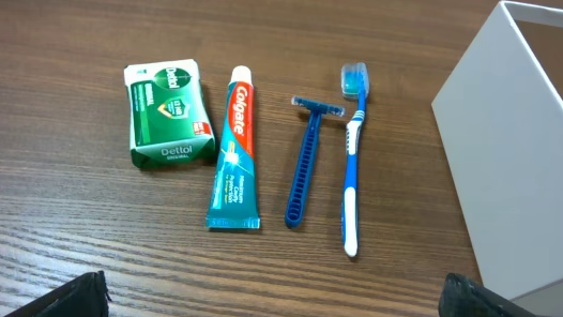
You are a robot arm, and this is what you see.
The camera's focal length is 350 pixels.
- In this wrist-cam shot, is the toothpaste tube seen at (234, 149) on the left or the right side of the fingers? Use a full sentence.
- Aligning the TCP with the toothpaste tube seen at (234, 149) requires a shift to the left.
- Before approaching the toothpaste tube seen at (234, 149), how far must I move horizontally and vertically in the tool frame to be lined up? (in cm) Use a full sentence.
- In gripper coordinates, pointing the fingers straight at the toothpaste tube seen at (234, 149) calls for a shift of 2.9 cm to the left and 2.5 cm down.
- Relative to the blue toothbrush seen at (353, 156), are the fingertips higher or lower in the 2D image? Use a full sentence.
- The fingertips are lower in the 2D image.
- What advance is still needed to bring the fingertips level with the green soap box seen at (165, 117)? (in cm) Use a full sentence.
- Looking down the gripper's axis, the fingertips are behind the green soap box seen at (165, 117) by 16.1 cm.
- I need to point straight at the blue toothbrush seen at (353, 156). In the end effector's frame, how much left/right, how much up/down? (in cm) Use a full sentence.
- The alignment correction needed for the blue toothbrush seen at (353, 156) in the gripper frame is 6.0 cm to the right and 3.8 cm down.
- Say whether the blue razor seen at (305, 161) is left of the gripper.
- nope
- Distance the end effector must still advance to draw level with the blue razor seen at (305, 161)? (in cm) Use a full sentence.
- The blue razor seen at (305, 161) lies ahead of the gripper tips, along the gripper axis, by 16.4 cm.
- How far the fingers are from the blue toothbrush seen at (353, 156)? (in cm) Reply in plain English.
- Straight-line range from the fingertips to the blue toothbrush seen at (353, 156): 18.5 cm.
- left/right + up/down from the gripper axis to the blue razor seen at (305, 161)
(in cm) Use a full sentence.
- Aligning the claw with the blue razor seen at (305, 161) in the end effector's frame takes 2.2 cm to the right and 3.8 cm down.
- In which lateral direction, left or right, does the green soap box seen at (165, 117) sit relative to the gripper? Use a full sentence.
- The green soap box seen at (165, 117) is positioned to the gripper's left.
